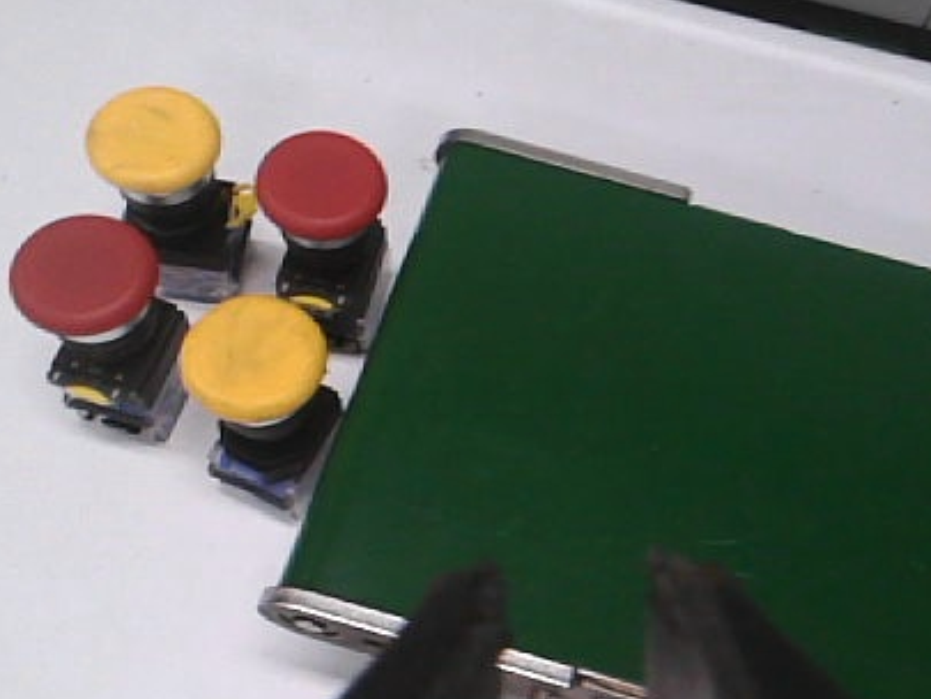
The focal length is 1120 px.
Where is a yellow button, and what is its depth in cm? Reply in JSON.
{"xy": [152, 139], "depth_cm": 32.9}
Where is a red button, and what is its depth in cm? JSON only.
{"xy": [81, 277], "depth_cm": 30.5}
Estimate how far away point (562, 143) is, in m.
0.438
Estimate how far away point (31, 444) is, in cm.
35.9
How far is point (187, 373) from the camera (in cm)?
29.6
